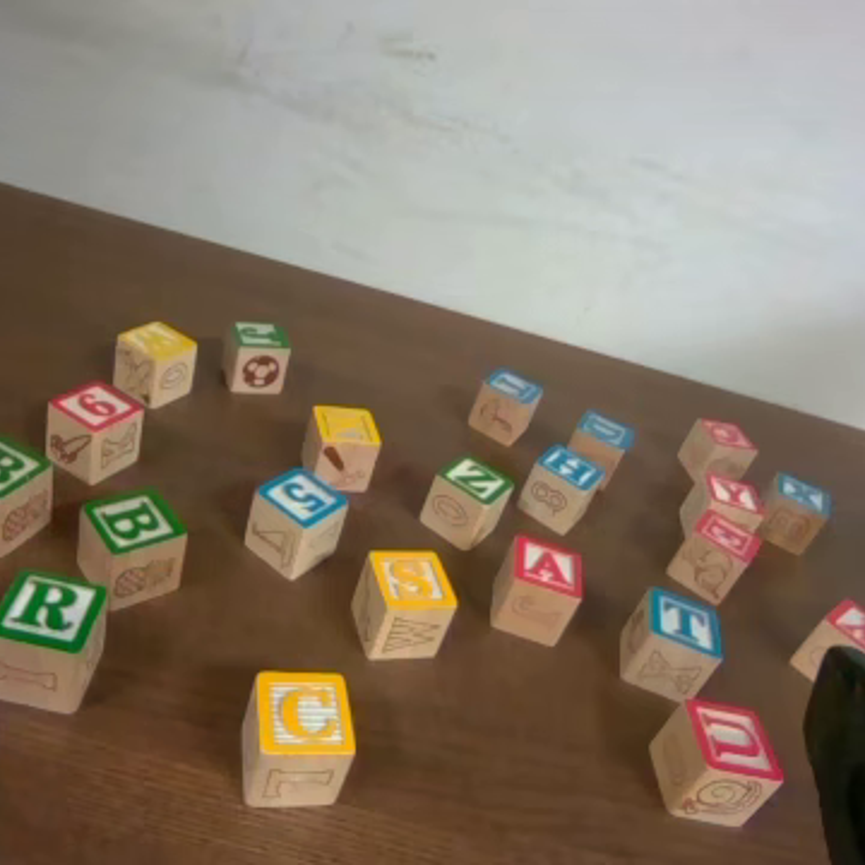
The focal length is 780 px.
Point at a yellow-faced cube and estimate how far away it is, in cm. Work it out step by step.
Pixel: (296, 729)
Edges: (299, 673), (299, 806)
Size in the image = 806 - 673 = 133 px
True size: about 4.1 cm
Depth = focal length * true size / size in the image = 780 * 4.1 / 133 = 24.0 cm
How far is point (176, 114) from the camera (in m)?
0.555
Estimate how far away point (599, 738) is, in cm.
30.5
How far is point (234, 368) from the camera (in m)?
0.431
